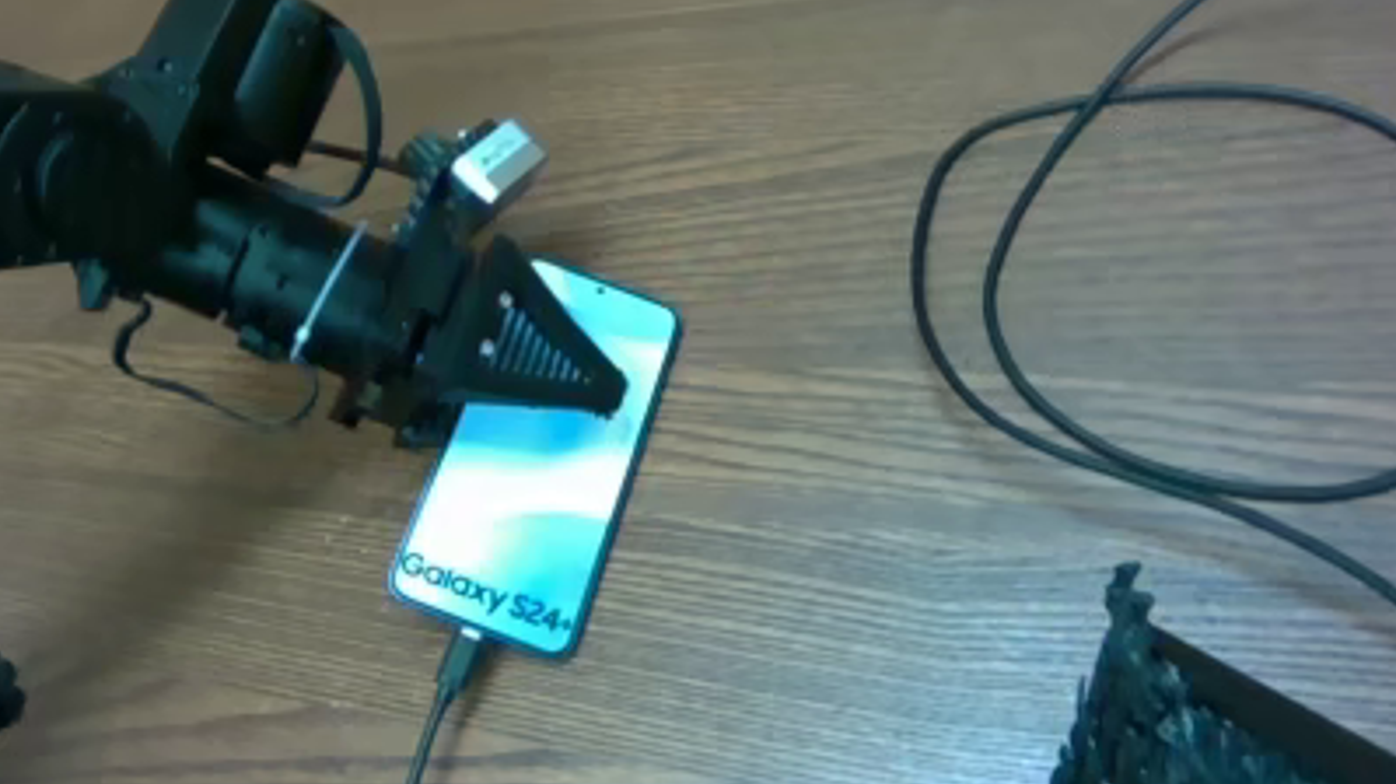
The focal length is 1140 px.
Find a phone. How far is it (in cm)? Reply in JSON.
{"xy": [498, 561], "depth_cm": 45.9}
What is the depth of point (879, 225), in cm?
49.6
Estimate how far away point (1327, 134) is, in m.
0.45
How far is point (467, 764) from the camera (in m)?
0.43
